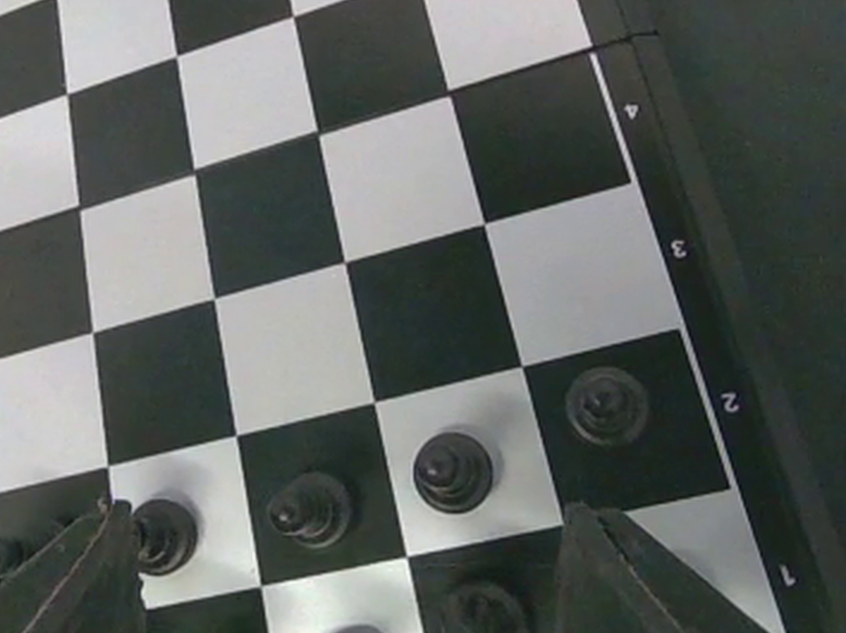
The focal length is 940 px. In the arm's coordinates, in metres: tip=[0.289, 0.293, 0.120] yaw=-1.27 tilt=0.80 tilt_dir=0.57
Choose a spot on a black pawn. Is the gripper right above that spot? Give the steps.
Black pawn: at (452, 469)
Going straight down, the gripper lands at: (478, 554)
Gap right in the image ≈ -0.003 m
Gap up in the image ≈ 0.015 m
Image right, in the arm's axes = (cos(yaw), sin(yaw)) = (cos(-1.27), sin(-1.27)) = (0.296, -0.955)
Image up, in the arm's axes = (-sin(yaw), cos(yaw)) = (0.955, 0.296)
Move = gap right × image right + gap up × image up = -0.003 × (0.296, -0.955) + 0.015 × (0.955, 0.296) = (0.013, 0.007) m
Goal = tip + move = (0.289, 0.293) + (0.013, 0.007) = (0.302, 0.300) m
Length of the move = √(0.013² + 0.007²) = 0.015 m
Lined up (within 0.02 m)? 0.015 < 0.02, so yes
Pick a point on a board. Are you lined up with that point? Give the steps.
Board: at (223, 206)
Going straight down, the gripper lands at: (478, 554)
Gap right in the image ≈ -0.055 m
Gap up in the image ≈ 0.077 m
Image right, in the arm's axes = (cos(yaw), sin(yaw)) = (cos(-1.27), sin(-1.27)) = (0.296, -0.955)
Image up, in the arm's axes = (-sin(yaw), cos(yaw)) = (0.955, 0.296)
Move = gap right × image right + gap up × image up = -0.055 × (0.296, -0.955) + 0.077 × (0.955, 0.296) = (0.057, 0.075) m
Goal = tip + move = (0.289, 0.293) + (0.057, 0.075) = (0.346, 0.368) m
Length of the move = √(0.057² + 0.075²) = 0.094 m
Lined up (within 0.02 m)? 0.094 ≥ 0.02, so no
